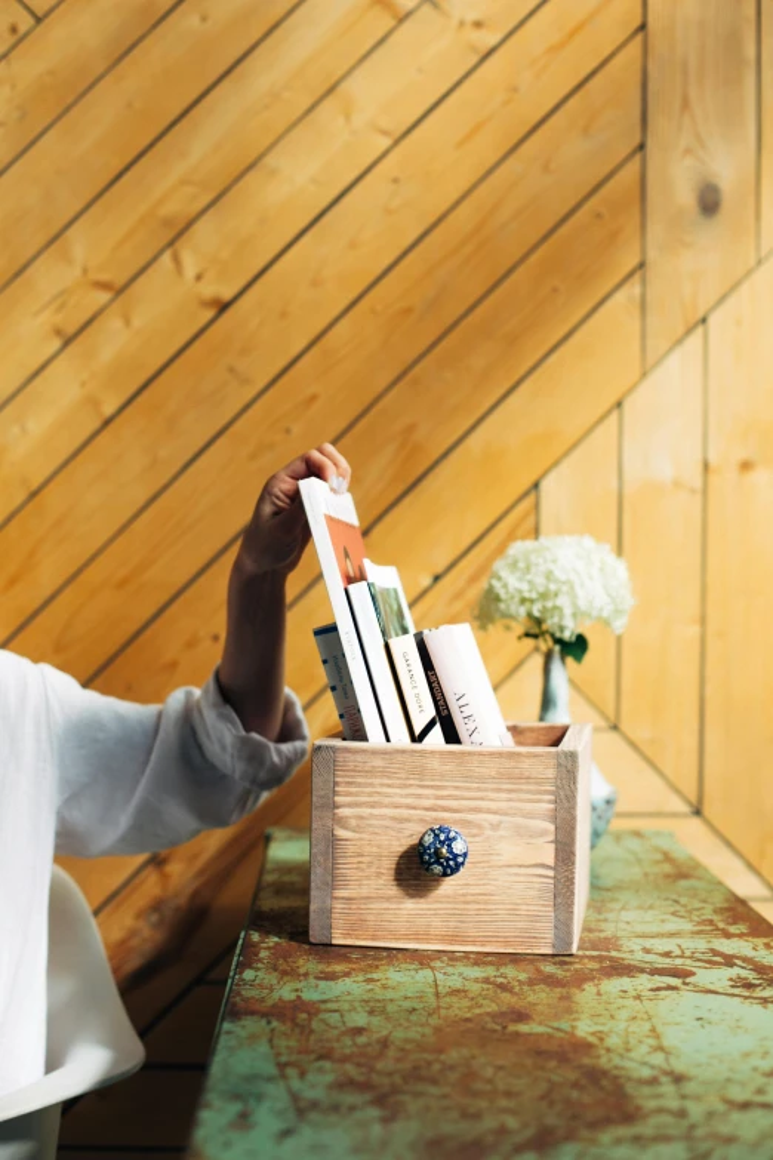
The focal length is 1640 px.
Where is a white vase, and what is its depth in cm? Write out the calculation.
Position in the image: (563, 717)
Edges: (545, 654), (606, 830)
Apparent size = sqrt((606 - 545)**2 + (830 - 654)**2) = 186 px
Real size ~ 19.1 cm
Distance from the camera = focal length * real size / apparent size = 1640 * 19.1 / 186 = 168.4 cm
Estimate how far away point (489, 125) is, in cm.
188.4
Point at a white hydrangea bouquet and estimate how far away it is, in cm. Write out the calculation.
Position in the image: (559, 617)
Edges: (547, 537), (594, 845)
Apparent size = sqrt((594 - 547)**2 + (845 - 537)**2) = 312 px
Real size ~ 31.3 cm
Distance from the camera = focal length * real size / apparent size = 1640 * 31.3 / 312 = 164.5 cm
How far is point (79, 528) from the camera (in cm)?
188.6
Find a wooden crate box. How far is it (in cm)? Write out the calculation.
Position in the image: (496, 831)
Edges: (313, 855), (588, 831)
Apparent size = sqrt((588 - 313)**2 + (855 - 831)**2) = 276 px
Real size ~ 22.6 cm
Distance from the camera = focal length * real size / apparent size = 1640 * 22.6 / 276 = 134.3 cm
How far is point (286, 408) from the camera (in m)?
1.889
